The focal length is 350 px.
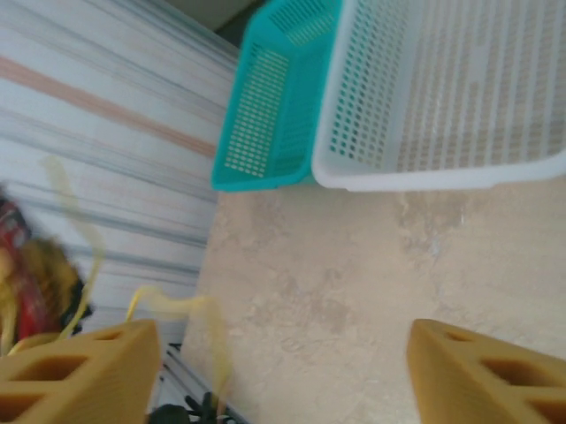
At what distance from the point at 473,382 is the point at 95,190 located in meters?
0.78

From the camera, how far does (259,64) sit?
667mm

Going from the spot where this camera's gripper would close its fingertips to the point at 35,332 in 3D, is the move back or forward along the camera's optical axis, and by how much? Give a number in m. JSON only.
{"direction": "forward", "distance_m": 0.100}

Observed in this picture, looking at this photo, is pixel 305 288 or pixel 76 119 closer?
pixel 305 288

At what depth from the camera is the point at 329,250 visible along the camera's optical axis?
0.50 m

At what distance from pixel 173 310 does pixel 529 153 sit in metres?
0.76

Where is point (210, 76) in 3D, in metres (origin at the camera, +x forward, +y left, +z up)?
(0.865, 0.174, 0.333)

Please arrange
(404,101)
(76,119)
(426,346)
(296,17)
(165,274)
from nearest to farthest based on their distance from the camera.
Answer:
(426,346) → (404,101) → (296,17) → (76,119) → (165,274)

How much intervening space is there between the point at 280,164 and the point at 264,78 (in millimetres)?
176

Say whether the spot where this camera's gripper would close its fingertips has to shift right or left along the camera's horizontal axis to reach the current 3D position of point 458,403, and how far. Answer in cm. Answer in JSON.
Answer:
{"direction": "right", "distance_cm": 3.5}

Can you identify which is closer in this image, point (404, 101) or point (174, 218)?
point (404, 101)

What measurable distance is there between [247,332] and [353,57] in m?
0.46

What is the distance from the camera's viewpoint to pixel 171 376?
2.534 feet

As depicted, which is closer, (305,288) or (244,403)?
(305,288)

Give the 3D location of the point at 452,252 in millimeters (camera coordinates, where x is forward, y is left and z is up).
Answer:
(367, -182, -45)

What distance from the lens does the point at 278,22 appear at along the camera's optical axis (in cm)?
64.5

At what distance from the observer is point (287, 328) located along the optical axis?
1.734 ft

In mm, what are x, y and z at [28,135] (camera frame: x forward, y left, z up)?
(646, 472, 139)

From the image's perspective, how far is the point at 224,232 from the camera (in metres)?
0.75

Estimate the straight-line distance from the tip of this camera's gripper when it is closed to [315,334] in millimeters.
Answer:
417

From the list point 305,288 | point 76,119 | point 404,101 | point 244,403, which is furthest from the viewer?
point 76,119

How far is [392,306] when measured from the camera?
15.94 inches

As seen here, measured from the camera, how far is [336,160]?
0.41 meters

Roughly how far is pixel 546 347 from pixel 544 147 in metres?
0.18

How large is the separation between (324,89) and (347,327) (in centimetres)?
30.2

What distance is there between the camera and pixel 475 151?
36.8 cm

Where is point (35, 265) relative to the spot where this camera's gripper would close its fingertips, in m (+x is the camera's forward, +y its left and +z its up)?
(0.095, 0.135, 0.004)
